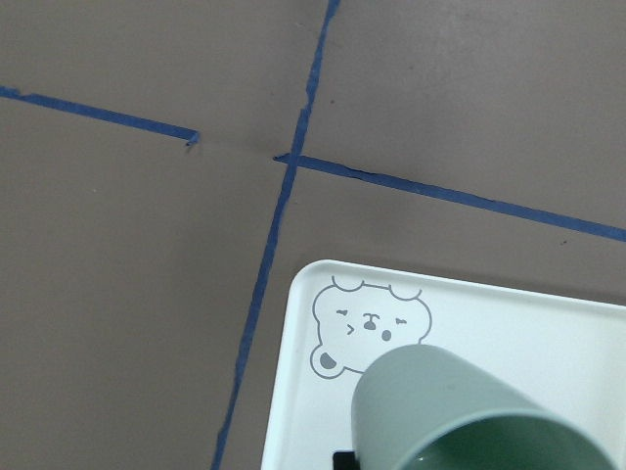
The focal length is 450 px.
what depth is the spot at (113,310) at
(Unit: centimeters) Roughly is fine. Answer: About 41 cm
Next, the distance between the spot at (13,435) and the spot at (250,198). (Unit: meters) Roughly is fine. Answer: About 0.32 m
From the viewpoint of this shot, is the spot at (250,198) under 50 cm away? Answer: Yes
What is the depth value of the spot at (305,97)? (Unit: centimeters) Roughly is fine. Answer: About 40 cm
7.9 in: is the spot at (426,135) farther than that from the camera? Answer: Yes
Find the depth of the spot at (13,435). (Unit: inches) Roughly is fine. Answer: About 17 in
